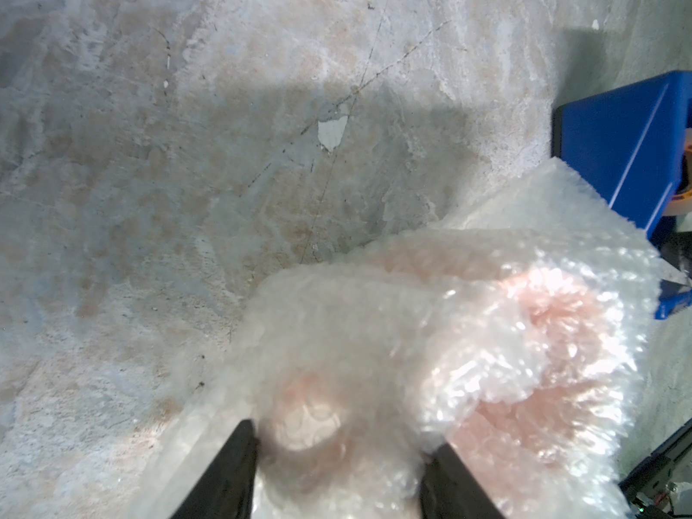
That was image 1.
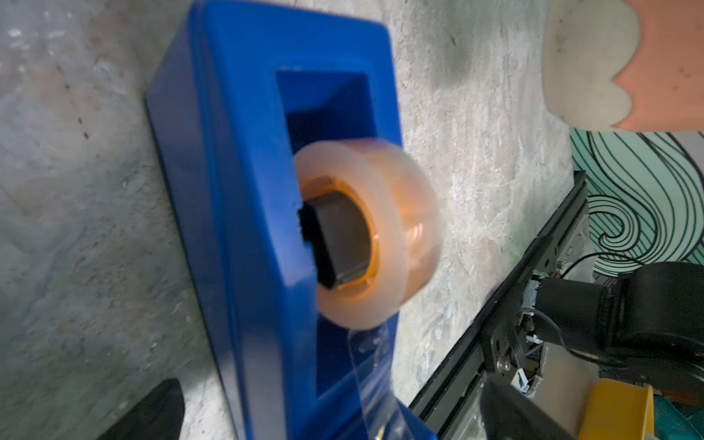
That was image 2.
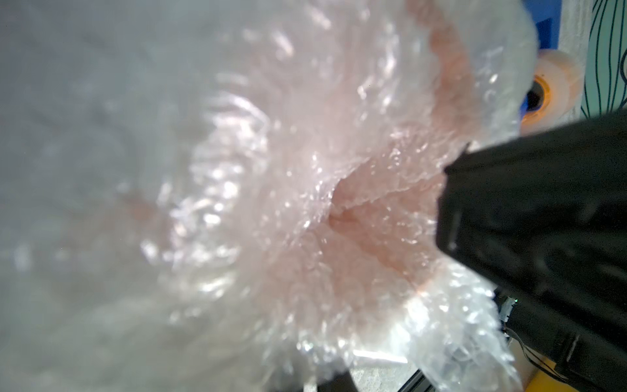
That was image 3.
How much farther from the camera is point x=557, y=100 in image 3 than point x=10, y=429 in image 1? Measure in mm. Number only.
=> 26
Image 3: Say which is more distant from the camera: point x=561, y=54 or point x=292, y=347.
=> point x=561, y=54
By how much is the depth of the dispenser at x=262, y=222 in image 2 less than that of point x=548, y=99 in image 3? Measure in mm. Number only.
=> 74
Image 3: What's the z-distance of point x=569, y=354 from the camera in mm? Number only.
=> 281
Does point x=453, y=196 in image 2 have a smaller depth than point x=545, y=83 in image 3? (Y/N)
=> N
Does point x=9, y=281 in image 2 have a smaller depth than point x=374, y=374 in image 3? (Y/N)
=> Y
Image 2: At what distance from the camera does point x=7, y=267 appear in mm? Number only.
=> 82
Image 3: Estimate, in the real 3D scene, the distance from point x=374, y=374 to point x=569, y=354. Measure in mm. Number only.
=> 268
